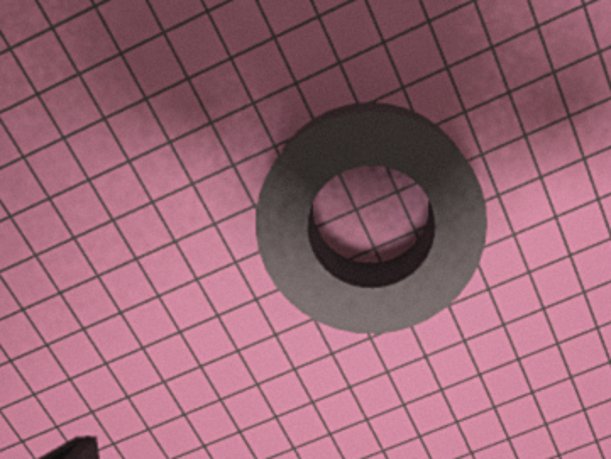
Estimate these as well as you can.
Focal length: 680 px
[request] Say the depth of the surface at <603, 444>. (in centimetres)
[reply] I'd estimate 20 centimetres.
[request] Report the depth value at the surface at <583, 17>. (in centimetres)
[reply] Around 17 centimetres.
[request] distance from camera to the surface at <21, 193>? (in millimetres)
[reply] The camera is 193 millimetres from the surface at <21, 193>.
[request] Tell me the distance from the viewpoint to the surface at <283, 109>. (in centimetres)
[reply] Roughly 18 centimetres.
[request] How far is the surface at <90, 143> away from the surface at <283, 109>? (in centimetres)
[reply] approx 5 centimetres
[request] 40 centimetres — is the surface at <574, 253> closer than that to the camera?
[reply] yes
